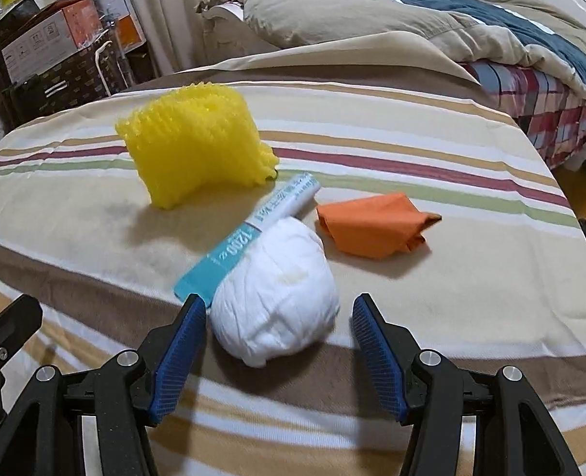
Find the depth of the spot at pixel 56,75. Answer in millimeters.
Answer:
639
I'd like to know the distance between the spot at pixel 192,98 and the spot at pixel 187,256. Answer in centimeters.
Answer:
8.1
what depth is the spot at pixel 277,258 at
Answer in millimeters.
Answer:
108
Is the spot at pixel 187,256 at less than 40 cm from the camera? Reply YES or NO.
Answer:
YES.
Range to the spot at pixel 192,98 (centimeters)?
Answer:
12.9
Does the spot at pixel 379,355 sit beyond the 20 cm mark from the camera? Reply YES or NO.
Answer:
NO.
